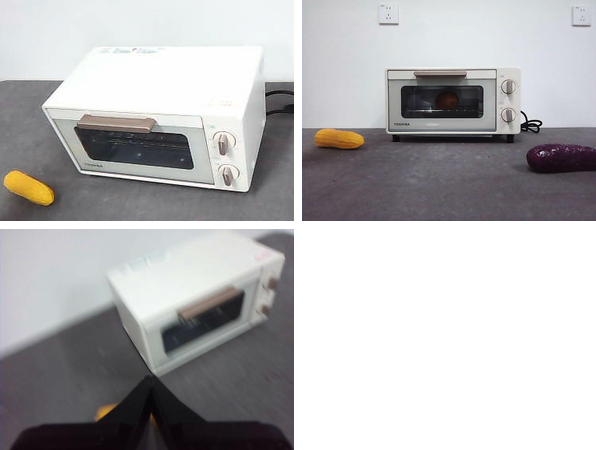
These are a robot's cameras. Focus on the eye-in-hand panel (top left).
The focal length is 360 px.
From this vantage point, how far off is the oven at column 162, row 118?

The camera is 57.8 centimeters from the oven at column 162, row 118.

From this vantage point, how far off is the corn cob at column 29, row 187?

The camera is 73.1 centimeters from the corn cob at column 29, row 187.

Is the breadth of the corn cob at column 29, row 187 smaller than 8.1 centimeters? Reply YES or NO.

YES

